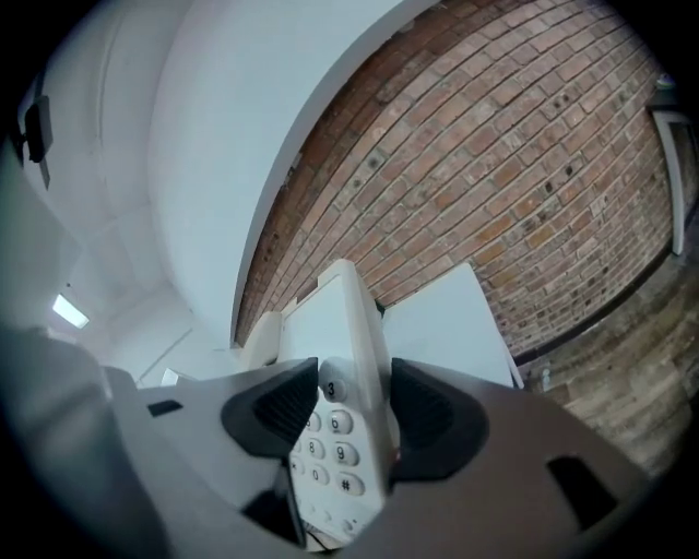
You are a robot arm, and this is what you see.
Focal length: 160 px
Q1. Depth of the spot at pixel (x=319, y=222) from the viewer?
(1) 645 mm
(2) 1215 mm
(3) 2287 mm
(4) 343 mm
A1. (1)

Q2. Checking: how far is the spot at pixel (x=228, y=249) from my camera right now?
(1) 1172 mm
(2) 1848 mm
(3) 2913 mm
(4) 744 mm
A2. (4)

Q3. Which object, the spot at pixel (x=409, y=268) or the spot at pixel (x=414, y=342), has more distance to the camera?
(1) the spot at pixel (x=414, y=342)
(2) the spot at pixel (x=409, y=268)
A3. (2)

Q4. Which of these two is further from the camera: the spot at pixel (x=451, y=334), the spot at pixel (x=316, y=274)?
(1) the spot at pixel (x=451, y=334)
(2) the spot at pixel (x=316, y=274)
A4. (2)

